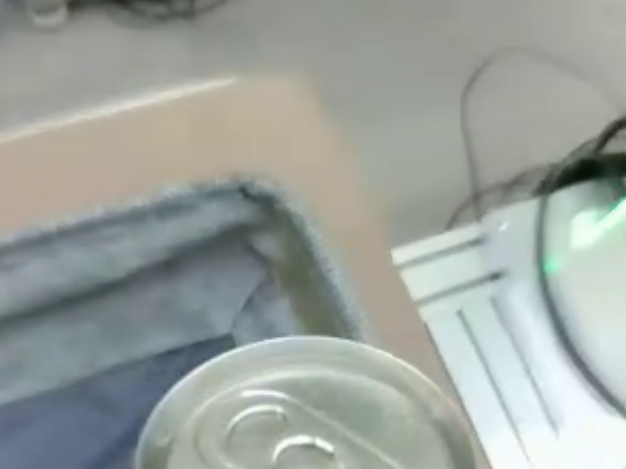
lens-to-spot at pixel (557, 255) distance: 560 millimeters.
nearest pick (the spot at pixel (414, 98), the spot at pixel (122, 259)): The spot at pixel (122, 259).
the spot at pixel (175, 368) z distance from camera: 344 millimeters.
camera-to-spot at pixel (90, 238) distance: 299 millimeters.
nearer item, the spot at pixel (423, 35) vs the spot at pixel (13, 62): The spot at pixel (13, 62).
the spot at pixel (423, 35) → the spot at pixel (414, 98) length: 198 millimeters.
